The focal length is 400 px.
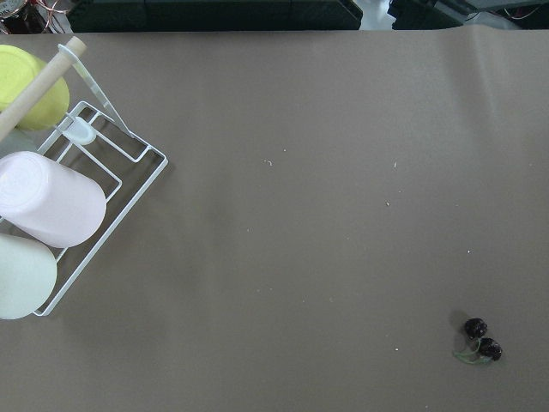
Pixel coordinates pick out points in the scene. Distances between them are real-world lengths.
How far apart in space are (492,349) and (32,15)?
2.420 feet

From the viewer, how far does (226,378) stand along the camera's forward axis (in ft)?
1.464

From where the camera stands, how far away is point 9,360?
43.2 centimetres

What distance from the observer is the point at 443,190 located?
0.521 metres

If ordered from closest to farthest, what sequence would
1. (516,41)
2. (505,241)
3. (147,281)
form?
(147,281) < (505,241) < (516,41)

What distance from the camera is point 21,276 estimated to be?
1.107 feet

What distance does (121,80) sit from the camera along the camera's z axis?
1.702 feet

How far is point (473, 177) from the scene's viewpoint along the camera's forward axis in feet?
1.737

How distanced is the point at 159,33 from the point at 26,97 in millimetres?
261

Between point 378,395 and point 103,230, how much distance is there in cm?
37.2

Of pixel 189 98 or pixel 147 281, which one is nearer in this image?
pixel 147 281

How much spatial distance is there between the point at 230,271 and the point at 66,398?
22.0 cm

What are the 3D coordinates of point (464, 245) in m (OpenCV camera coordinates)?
(0.240, 0.048, 0.506)

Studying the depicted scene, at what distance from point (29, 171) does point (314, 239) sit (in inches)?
12.10

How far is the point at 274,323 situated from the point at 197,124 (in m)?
0.265

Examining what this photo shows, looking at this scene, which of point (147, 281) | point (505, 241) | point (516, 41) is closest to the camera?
point (147, 281)

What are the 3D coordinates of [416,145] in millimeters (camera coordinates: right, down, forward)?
(189, -84, 533)

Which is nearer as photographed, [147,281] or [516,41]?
[147,281]

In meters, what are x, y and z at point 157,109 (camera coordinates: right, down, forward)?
(-0.151, -0.127, 0.514)

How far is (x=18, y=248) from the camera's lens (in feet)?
1.113

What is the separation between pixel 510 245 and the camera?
511mm

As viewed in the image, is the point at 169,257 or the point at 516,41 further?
the point at 516,41

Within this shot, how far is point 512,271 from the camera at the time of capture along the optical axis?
503mm
